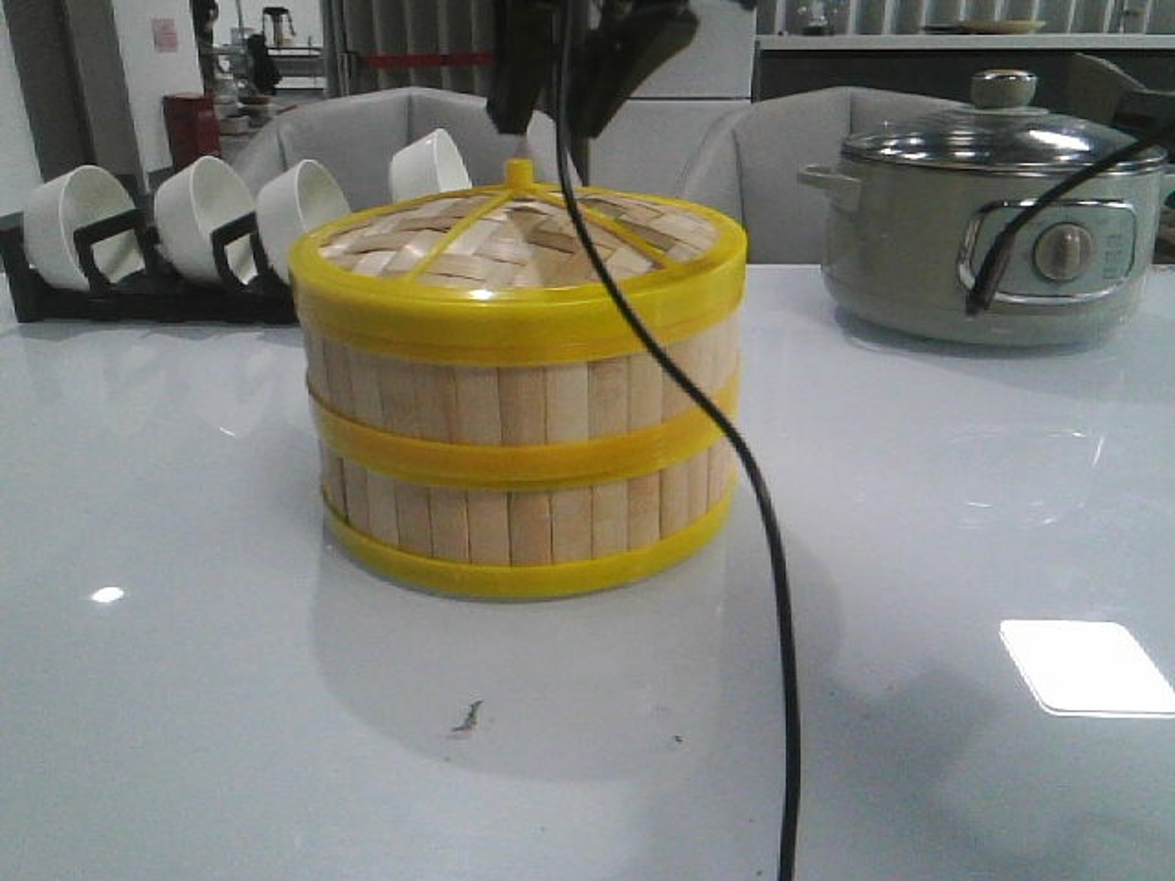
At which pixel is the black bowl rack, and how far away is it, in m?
(127, 274), 0.853 m
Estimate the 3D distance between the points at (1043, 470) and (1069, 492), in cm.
2.4
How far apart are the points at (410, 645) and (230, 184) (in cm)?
61.5
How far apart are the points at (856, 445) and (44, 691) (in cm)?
43.8
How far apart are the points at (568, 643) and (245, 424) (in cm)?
31.4
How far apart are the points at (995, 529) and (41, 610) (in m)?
0.46
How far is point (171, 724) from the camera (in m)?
0.34
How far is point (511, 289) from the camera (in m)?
0.36
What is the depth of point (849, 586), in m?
0.42
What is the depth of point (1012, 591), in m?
0.41
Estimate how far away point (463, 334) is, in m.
0.35
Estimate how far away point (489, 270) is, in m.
0.37
